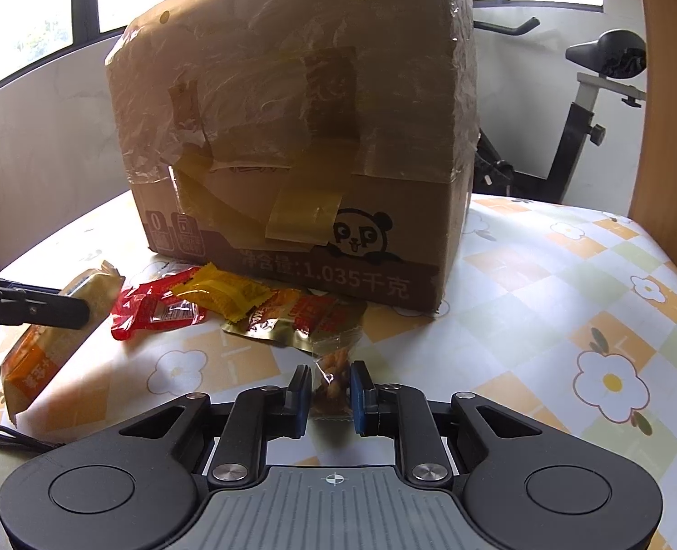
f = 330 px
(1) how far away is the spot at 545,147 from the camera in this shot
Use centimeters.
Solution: about 101.8 centimeters
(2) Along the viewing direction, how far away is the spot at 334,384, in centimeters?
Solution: about 13.2 centimeters
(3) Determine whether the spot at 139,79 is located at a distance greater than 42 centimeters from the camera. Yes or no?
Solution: no
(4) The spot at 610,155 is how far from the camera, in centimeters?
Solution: about 79.4 centimeters
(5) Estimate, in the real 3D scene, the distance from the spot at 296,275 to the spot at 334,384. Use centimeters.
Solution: about 13.2 centimeters
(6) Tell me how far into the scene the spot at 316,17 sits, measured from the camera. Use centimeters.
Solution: about 14.3 centimeters
